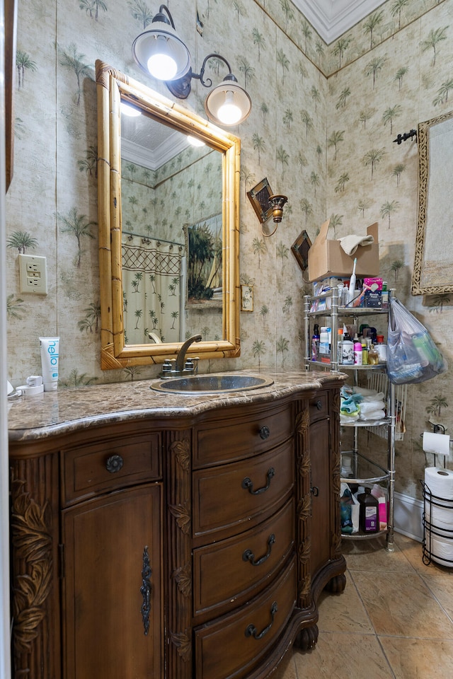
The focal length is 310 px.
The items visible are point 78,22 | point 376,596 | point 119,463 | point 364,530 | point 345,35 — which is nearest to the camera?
point 119,463

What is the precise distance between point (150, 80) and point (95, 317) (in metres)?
1.01

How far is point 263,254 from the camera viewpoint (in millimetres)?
1779

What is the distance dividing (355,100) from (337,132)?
20 cm

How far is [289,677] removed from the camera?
3.45 ft

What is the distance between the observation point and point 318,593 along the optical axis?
1267 millimetres

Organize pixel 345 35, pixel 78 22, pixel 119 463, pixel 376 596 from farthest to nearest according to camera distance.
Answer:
1. pixel 345 35
2. pixel 376 596
3. pixel 78 22
4. pixel 119 463

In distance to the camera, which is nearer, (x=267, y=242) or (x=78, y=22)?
(x=78, y=22)

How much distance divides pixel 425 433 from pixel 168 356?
1435 millimetres

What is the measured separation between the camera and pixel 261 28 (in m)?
1.76

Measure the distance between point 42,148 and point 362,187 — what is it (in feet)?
6.20

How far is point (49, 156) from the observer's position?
3.35 ft

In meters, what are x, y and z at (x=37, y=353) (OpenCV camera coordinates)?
(-0.61, 0.05, 1.00)

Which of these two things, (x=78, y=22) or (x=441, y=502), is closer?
(x=78, y=22)

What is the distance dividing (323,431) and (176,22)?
1.92 meters

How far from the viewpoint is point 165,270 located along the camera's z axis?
4.46 ft

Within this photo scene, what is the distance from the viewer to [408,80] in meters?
1.85

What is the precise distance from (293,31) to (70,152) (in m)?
1.87

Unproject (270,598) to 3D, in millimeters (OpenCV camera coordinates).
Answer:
(141, 824, 985)

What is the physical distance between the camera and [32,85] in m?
0.98

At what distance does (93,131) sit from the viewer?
111 centimetres

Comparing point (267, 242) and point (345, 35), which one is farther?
point (345, 35)

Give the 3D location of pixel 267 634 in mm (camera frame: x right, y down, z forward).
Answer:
(128, 931, 977)
